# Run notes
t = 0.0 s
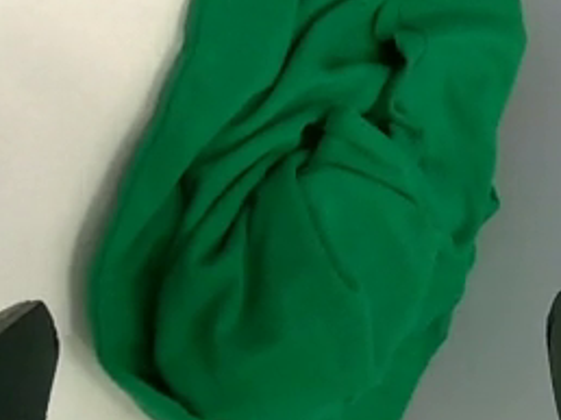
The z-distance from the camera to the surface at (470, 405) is 0.449 m.
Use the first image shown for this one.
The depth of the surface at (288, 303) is 0.290 m.
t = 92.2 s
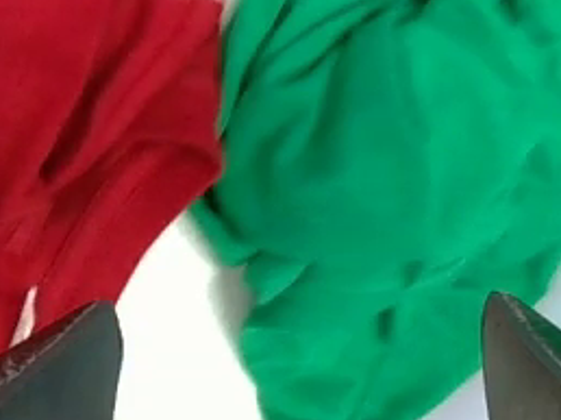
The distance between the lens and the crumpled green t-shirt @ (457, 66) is 0.285 m.
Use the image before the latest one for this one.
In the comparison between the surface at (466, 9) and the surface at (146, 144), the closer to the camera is the surface at (146, 144).
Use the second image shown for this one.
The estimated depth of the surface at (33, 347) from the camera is 0.119 m.
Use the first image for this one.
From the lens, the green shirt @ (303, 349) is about 0.289 m away.
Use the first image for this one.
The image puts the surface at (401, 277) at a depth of 0.310 m.
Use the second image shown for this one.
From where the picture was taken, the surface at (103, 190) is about 0.273 m away.
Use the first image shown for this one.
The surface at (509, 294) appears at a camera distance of 0.443 m.
